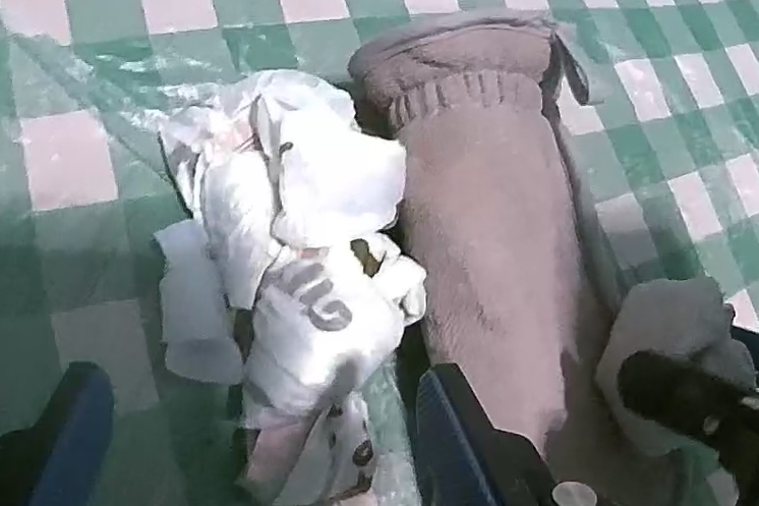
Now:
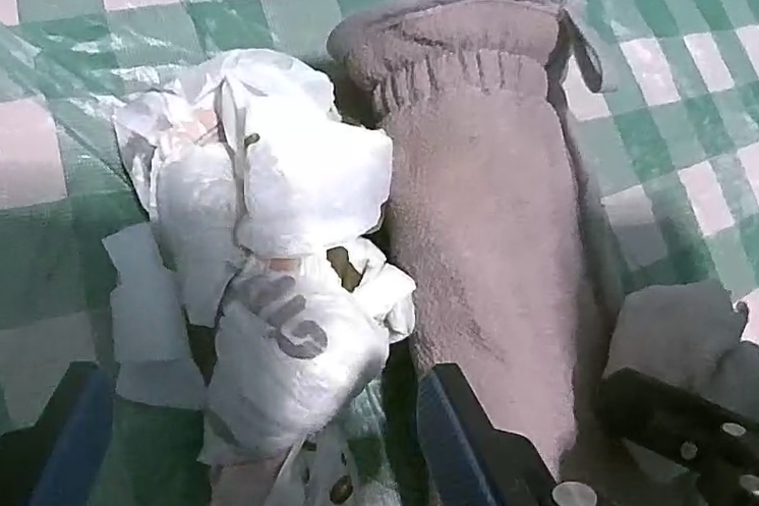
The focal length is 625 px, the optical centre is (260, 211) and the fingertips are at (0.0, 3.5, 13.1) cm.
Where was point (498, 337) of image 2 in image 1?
[503, 320]
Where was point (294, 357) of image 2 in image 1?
[324, 330]
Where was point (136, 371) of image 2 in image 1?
[181, 349]
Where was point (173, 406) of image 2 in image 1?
[214, 380]
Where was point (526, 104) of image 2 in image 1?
[523, 117]
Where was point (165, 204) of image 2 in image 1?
[208, 203]
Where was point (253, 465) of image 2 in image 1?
[287, 429]
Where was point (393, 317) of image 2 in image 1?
[407, 301]
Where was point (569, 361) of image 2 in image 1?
[569, 345]
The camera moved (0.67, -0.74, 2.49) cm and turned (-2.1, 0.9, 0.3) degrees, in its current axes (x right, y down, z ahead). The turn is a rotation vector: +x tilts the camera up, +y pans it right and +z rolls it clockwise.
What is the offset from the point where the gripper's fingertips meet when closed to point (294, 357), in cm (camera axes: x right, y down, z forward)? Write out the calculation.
In image 1: (324, 330)
Lens distortion: small
Without the rotation = (324, 330) rotated by (2.1, -0.9, -0.3) degrees = (314, 306)
Disparity in y = 306 − 357 = -51 px
Pixels from centre = 306 − 211 = 95 px
Depth = (focal length × move down − pixels from centre × move ahead) ÷ disparity = (625 × (-0.74) − 95 × 2.49) ÷ (-51) = (-462.5 − 236.55) ÷ (-51) = -699.05 ÷ (-51) = 13.7 cm
Right of the camera = (x − centre x) × depth ÷ focal length = (294 − 260) × 13.7 ÷ 625 = 0.7 cm
Down from the camera = (y − centre y) × depth ÷ focal length = (357 − 211) × 13.7 ÷ 625 = 3.2 cm
From the fingertips = (right, down, depth) − fingertips = (0.7, 3.2, 13.7) − (0.0, 3.5, 13.1) = (0.7, -0.3, 0.6) cm
Between the fingers? maybe
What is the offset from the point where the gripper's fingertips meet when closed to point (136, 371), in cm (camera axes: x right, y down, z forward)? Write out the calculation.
In image 1: (181, 349)
Lens distortion: small
Without the rotation = (181, 349) rotated by (2.1, -0.9, -0.3) degrees = (172, 326)
Disparity in y = 326 − 371 = -45 px
Pixels from centre = 326 − 211 = 115 px
Depth = (focal length × move down − pixels from centre × move ahead) ÷ disparity = (625 × (-0.74) − 115 × 2.49) ÷ (-45) = (-462.5 − 286.35) ÷ (-45) = -748.85 ÷ (-45) = 16.6 cm
Right of the camera ≈ -3.4 cm
Down from the camera ≈ 4.4 cm
From the fingertips = (right, down, depth) − fingertips = (-3.4, 4.4, 16.6) − (0.0, 3.5, 13.1) = (-3.4, 0.9, 3.5) cm
Between the fingers? no
